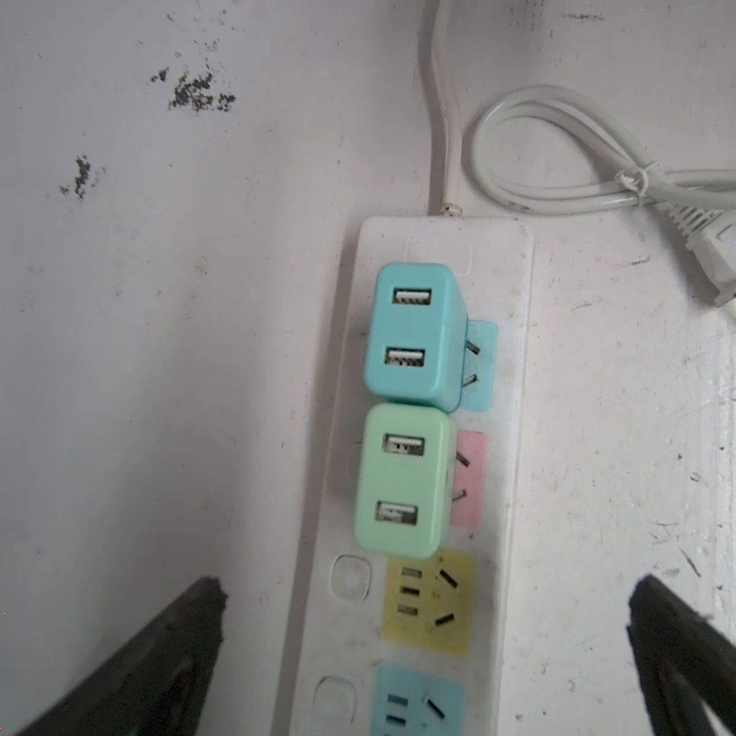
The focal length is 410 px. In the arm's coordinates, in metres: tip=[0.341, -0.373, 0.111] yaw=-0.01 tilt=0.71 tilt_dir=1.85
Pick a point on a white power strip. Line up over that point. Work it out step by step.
White power strip: at (511, 485)
Where the gripper would land: (460, 539)
Gap right in the picture ~ 0.020 m
Gap up in the picture ~ 0.019 m
Picture right, in the arm's axes = (cos(yaw), sin(yaw)) = (cos(-0.01), sin(-0.01)) = (1.000, -0.010)
Picture up, in the arm's axes = (-sin(yaw), cos(yaw)) = (0.010, 1.000)
Move = gap right * picture right + gap up * picture up = 0.020 * (1.000, -0.010) + 0.019 * (0.010, 1.000) = (0.020, 0.019) m
Goal = tip + move = (0.341, -0.373) + (0.020, 0.019) = (0.361, -0.354) m
Distance to move = sqrt(0.020**2 + 0.019**2) = 0.028 m
Lined up already (within 0.02 m)? 0.028 >= 0.02, so no
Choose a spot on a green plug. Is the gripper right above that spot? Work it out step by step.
Green plug: at (402, 481)
Where the gripper would land: (460, 539)
Gap right in the picture ~ -0.010 m
Gap up in the picture ~ 0.023 m
Picture right, in the arm's axes = (cos(yaw), sin(yaw)) = (cos(-0.01), sin(-0.01)) = (1.000, -0.010)
Picture up, in the arm's axes = (-sin(yaw), cos(yaw)) = (0.010, 1.000)
Move = gap right * picture right + gap up * picture up = -0.010 * (1.000, -0.010) + 0.023 * (0.010, 1.000) = (-0.010, 0.023) m
Goal = tip + move = (0.341, -0.373) + (-0.010, 0.023) = (0.331, -0.350) m
Distance to move = sqrt((-0.010)**2 + 0.023**2) = 0.025 m
Lined up (within 0.02 m)? 0.025 >= 0.02, so no
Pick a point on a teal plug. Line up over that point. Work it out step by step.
Teal plug: at (412, 333)
Where the gripper would land: (460, 539)
Gap right in the picture ~ -0.007 m
Gap up in the picture ~ 0.064 m
Picture right, in the arm's axes = (cos(yaw), sin(yaw)) = (cos(-0.01), sin(-0.01)) = (1.000, -0.010)
Picture up, in the arm's axes = (-sin(yaw), cos(yaw)) = (0.010, 1.000)
Move = gap right * picture right + gap up * picture up = -0.007 * (1.000, -0.010) + 0.064 * (0.010, 1.000) = (-0.006, 0.064) m
Goal = tip + move = (0.341, -0.373) + (-0.006, 0.064) = (0.335, -0.309) m
Distance to move = sqrt((-0.006)**2 + 0.064**2) = 0.064 m
Lined up already (within 0.02 m)? 0.064 >= 0.02, so no
